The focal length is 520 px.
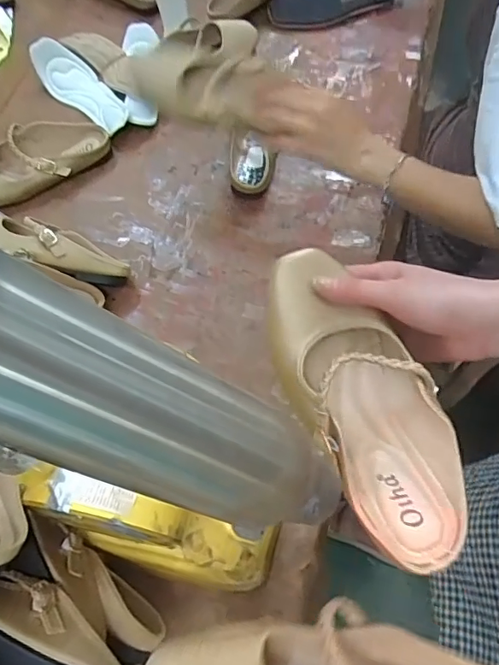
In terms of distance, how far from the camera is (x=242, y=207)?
0.719 m

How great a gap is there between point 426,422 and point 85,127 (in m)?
0.620

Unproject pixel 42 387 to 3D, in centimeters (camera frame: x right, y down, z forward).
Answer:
(-6.4, 1.7, 16.2)

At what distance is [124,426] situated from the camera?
18.0cm

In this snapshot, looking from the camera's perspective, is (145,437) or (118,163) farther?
(118,163)

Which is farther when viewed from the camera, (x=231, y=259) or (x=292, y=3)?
(x=292, y=3)

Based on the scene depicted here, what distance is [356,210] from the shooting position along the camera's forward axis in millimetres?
717

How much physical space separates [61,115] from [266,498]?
0.726 metres

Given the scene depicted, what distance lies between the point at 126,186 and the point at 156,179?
0.044 m

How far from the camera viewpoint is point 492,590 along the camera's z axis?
1.649 ft

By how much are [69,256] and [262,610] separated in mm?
428

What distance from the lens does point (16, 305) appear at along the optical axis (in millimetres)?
158

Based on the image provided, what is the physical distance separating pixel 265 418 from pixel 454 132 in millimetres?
750

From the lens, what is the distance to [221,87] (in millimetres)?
567

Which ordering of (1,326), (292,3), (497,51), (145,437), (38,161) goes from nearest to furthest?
(1,326)
(145,437)
(497,51)
(38,161)
(292,3)

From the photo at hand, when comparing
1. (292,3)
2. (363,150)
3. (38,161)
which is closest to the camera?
(363,150)

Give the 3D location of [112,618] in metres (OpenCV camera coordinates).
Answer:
(-0.108, 0.226, 0.413)

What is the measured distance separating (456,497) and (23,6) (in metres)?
0.975

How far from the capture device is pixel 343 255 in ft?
2.261

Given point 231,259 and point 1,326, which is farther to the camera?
point 231,259

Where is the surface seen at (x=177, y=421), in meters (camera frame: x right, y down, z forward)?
(-0.027, 0.033, 0.195)

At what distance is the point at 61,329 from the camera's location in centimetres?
16.8

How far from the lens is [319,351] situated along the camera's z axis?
367 millimetres
